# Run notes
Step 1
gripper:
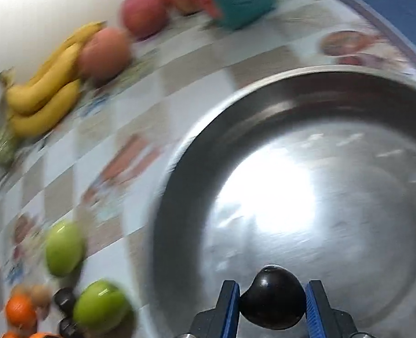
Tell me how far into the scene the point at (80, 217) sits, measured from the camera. The point at (80, 217) sits about 0.267 m away.
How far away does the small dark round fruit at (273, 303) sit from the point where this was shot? Roughly 0.102 m from the viewpoint.
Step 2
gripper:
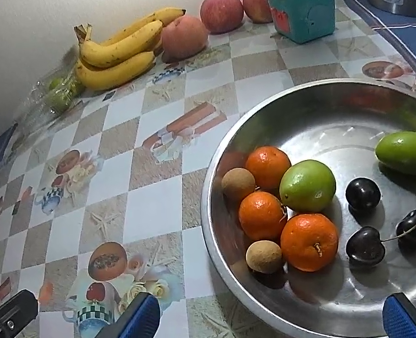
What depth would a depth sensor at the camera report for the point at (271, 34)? Close to 0.401 m.
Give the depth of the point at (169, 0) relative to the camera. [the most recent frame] Roughly 0.479 m from the viewpoint.
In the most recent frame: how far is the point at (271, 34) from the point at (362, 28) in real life The distance is about 0.143 m.
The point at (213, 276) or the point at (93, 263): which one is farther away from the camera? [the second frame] The point at (93, 263) is the farther one.
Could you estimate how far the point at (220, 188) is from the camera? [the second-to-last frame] The depth is 0.202 m.
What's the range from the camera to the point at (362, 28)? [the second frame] Approximately 0.344 m.
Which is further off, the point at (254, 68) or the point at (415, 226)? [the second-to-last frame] Farther: the point at (254, 68)
